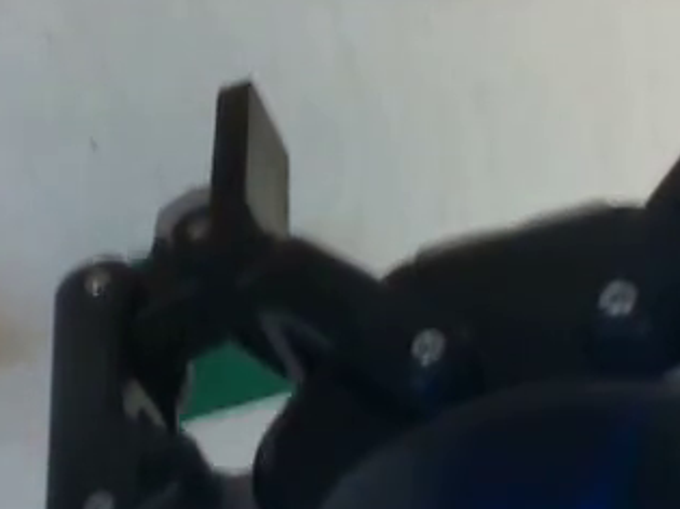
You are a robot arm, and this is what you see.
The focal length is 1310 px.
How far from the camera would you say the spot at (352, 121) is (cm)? 47.1 cm.
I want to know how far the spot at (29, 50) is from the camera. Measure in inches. 17.4 in.
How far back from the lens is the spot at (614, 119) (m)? 0.479 m.
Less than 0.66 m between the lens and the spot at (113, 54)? Yes.
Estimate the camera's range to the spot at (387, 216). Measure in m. 0.500 m.
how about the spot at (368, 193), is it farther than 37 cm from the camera Yes.
